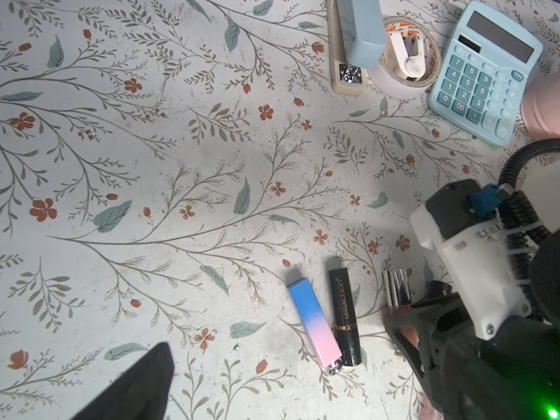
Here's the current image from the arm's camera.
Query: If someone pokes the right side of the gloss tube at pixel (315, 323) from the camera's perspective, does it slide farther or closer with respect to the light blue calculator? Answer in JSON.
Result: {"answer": "farther"}
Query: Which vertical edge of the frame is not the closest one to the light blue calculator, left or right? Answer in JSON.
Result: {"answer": "left"}
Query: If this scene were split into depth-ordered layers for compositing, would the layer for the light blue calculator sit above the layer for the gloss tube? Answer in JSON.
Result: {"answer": "no"}
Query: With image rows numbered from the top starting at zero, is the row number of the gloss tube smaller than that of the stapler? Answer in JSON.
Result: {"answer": "no"}
